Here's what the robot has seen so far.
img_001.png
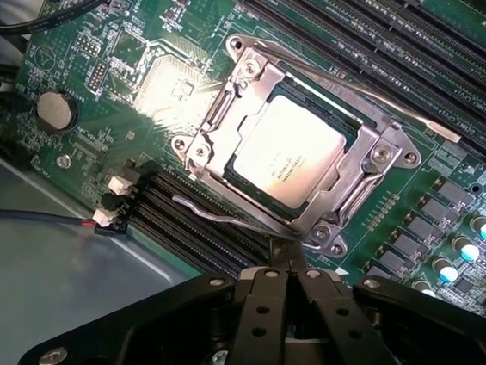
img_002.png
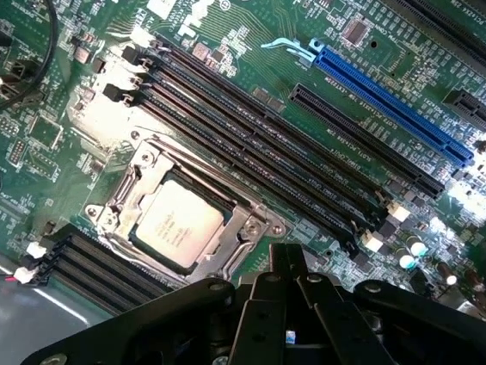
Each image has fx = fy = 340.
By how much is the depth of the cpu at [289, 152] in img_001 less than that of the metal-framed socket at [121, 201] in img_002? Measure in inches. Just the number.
1.4
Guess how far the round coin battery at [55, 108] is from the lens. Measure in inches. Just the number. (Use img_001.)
6.8
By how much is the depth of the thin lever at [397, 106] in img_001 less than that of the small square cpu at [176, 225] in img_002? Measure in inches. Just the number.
1.6
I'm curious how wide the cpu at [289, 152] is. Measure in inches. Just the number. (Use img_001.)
1.5
